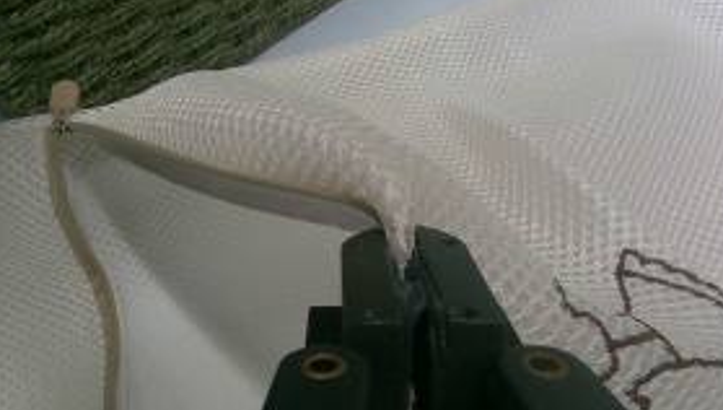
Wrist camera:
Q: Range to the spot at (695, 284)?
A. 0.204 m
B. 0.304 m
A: A. 0.204 m
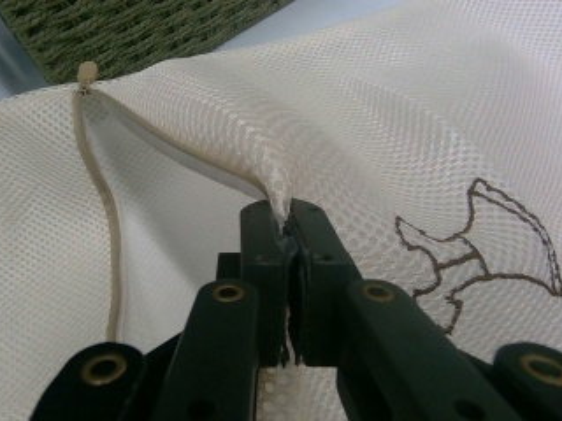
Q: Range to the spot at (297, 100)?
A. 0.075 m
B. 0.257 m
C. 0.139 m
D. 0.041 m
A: B. 0.257 m
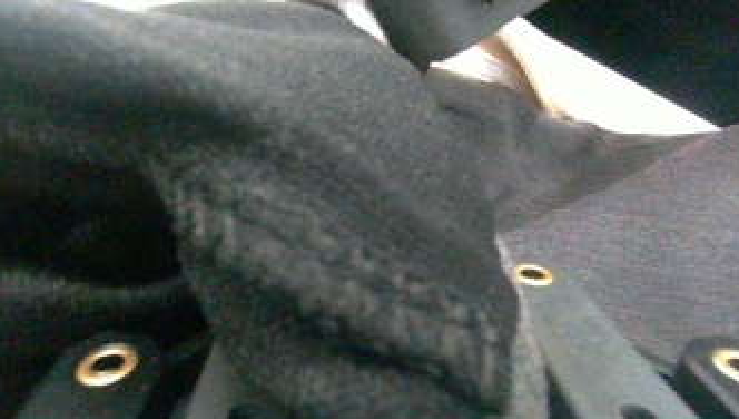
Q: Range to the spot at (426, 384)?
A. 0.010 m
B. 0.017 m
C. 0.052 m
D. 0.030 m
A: C. 0.052 m
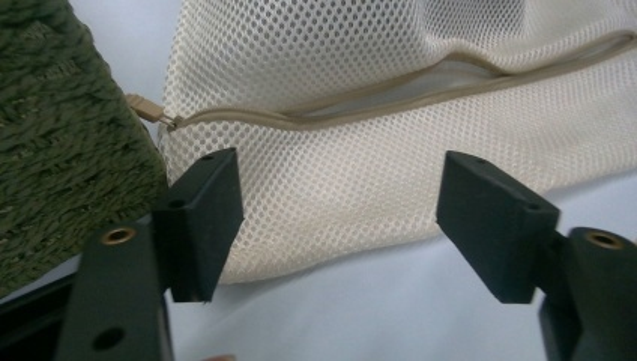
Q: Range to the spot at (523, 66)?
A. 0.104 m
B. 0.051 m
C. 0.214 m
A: C. 0.214 m
